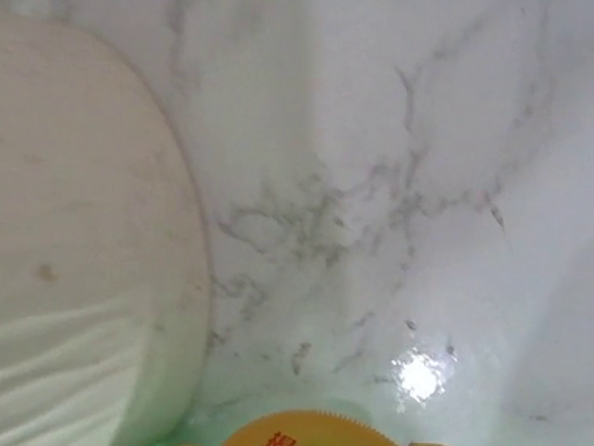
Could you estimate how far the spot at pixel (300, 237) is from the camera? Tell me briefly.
Estimated at 21.7 centimeters.

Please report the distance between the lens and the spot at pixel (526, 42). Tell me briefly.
16.3 centimeters.

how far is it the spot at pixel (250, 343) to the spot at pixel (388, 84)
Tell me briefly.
It comes to 11.2 centimeters.

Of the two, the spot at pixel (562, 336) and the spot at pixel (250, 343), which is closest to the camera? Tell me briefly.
Pretty sure it's the spot at pixel (562, 336).

